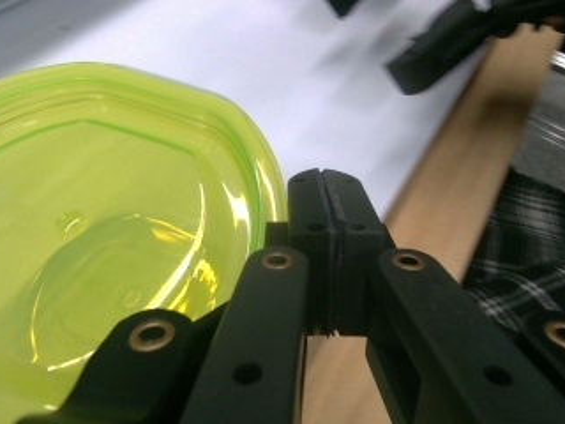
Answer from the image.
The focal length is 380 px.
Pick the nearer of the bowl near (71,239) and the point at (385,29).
bowl near (71,239)

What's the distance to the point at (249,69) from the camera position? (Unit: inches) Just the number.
8.7

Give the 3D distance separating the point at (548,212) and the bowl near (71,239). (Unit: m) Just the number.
0.326

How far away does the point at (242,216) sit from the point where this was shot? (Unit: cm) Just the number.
15.4

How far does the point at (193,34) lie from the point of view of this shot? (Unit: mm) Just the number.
231

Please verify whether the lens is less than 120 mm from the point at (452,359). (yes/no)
yes

